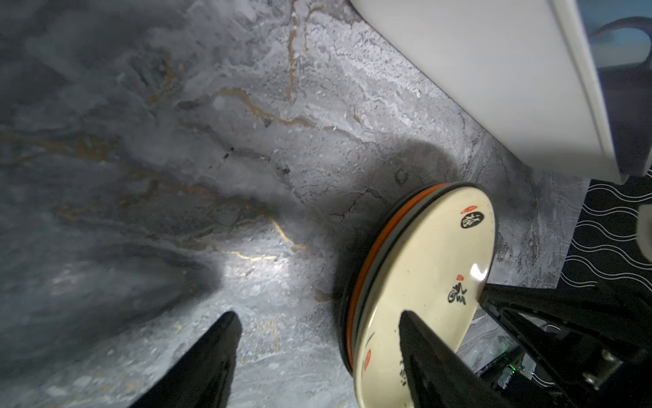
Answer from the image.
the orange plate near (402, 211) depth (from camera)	5.7 inches
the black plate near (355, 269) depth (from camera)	6.1 inches
